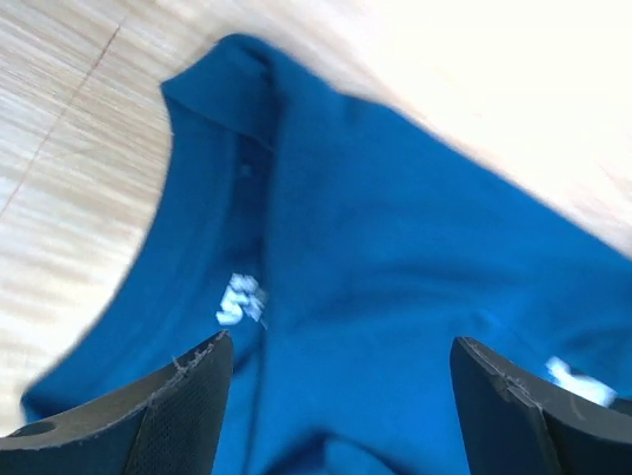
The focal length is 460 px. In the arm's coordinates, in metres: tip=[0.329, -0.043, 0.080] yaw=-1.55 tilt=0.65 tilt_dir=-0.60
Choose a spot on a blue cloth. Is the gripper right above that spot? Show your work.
Blue cloth: at (384, 248)
Spot straight below the gripper: (283, 276)
Error right in the image ≈ 0.050 m
Error up in the image ≈ 0.008 m
Image right, in the arm's axes = (cos(yaw), sin(yaw)) = (cos(-1.55), sin(-1.55)) = (0.021, -1.000)
Image up, in the arm's axes = (-sin(yaw), cos(yaw)) = (1.000, 0.021)
Move = error right × image right + error up × image up = 0.050 × (0.021, -1.000) + 0.008 × (1.000, 0.021) = (0.009, -0.050) m
Target = tip + move = (0.329, -0.043) + (0.009, -0.050) = (0.338, -0.093) m
Distance to move = √(0.009² + (-0.050)²) = 0.051 m
Lined up (within 0.02 m)? 0.051 ≥ 0.02, so no
